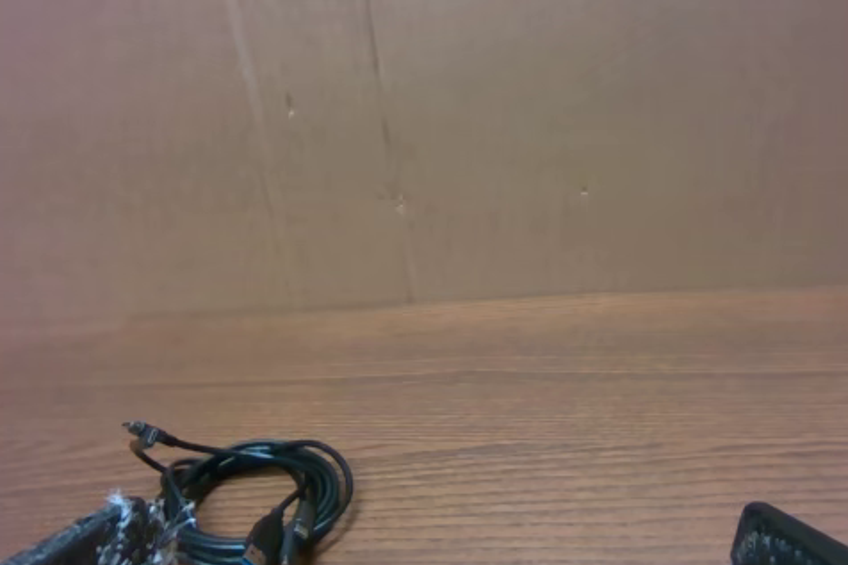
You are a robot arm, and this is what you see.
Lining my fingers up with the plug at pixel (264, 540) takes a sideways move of 4 inches to the left.
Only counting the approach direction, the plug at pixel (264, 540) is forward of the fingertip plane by 7 inches.
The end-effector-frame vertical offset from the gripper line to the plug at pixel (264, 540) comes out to 7 inches down.
